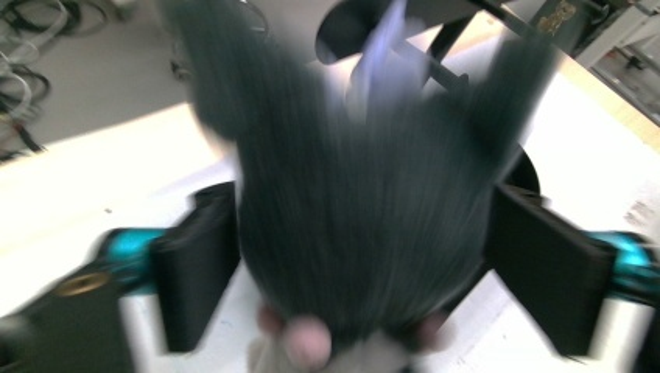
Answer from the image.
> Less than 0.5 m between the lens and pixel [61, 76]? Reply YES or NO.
NO
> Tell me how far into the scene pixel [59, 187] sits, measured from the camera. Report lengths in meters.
It's roughly 0.252 m from the lens.
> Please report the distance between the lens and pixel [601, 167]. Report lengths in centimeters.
42.2 cm or so.
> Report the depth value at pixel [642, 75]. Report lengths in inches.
About 76.0 in.
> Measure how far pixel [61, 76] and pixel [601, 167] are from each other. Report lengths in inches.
Around 52.6 in, point to point.
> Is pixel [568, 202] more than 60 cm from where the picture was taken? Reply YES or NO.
NO
